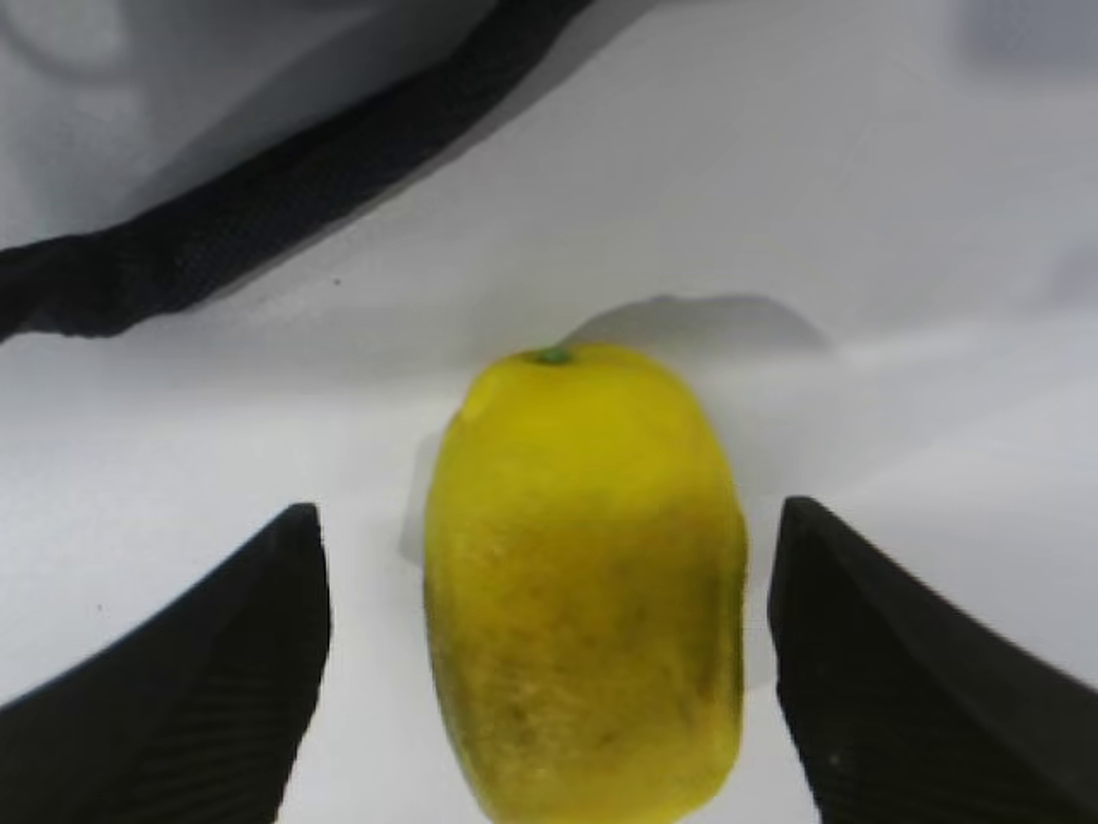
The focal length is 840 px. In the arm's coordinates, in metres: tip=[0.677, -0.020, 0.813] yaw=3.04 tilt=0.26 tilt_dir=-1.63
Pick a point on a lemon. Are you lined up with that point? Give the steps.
Lemon: pixel (584, 575)
Going straight down, the gripper lands at: (544, 557)
Gap right in the image ≈ 0.005 m
Gap up in the image ≈ 0.001 m
Image right, in the arm's axes = (cos(yaw), sin(yaw)) = (cos(3.04), sin(3.04)) = (-0.995, 0.101)
Image up, in the arm's axes = (-sin(yaw), cos(yaw)) = (-0.101, -0.995)
Move = gap right × image right + gap up × image up = 0.005 × (-0.995, 0.101) + 0.001 × (-0.101, -0.995) = (-0.005, 0.000) m
Goal = tip + move = (0.677, -0.020) + (-0.005, 0.000) = (0.672, -0.020) m
Distance to move = √((-0.005)² + 0.000²) = 0.005 m
Lined up (within 0.02 m)? 0.005 < 0.02, so yes
